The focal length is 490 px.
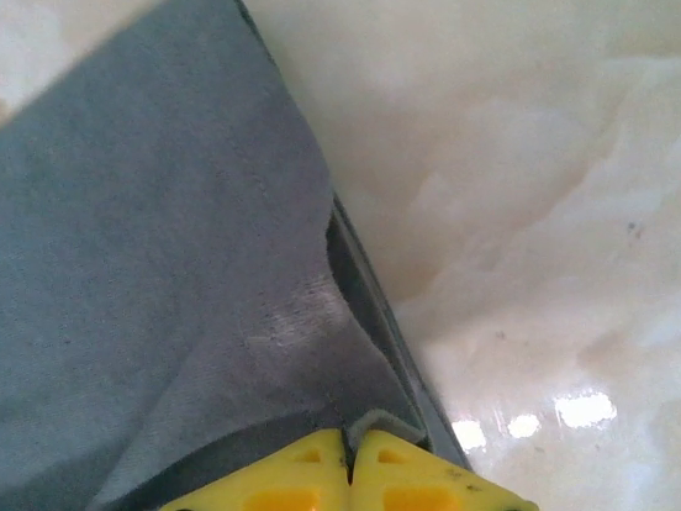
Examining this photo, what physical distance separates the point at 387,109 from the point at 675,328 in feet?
0.28

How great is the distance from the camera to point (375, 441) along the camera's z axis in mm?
83

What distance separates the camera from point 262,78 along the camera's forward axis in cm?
11.7

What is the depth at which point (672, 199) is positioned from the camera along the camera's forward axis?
109 mm

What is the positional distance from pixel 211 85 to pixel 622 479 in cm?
14.4

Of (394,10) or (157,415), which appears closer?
(394,10)

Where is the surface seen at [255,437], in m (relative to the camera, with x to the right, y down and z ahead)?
(-0.023, 0.049, 0.128)

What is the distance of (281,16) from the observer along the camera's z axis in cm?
11.5

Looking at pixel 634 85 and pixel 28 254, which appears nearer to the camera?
pixel 634 85

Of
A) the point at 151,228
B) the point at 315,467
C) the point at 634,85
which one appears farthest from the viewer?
the point at 151,228

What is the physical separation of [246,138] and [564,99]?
7.4 centimetres

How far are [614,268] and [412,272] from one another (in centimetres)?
4.8

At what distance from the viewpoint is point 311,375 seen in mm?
122

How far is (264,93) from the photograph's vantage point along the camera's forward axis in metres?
0.12

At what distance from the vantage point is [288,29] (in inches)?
4.54

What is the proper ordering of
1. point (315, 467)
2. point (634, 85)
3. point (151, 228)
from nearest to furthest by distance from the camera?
point (315, 467)
point (634, 85)
point (151, 228)

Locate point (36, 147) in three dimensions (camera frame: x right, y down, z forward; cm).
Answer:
(-7.9, -2.8, 12.8)

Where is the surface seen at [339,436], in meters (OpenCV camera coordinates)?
(0.000, 0.033, 0.086)

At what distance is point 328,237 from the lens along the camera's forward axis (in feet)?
0.39

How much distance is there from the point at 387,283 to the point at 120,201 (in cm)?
7.2

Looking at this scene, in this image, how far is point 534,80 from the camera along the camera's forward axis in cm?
10.9

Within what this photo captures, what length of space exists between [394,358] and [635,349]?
5.9 cm

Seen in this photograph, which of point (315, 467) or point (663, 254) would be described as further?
point (663, 254)
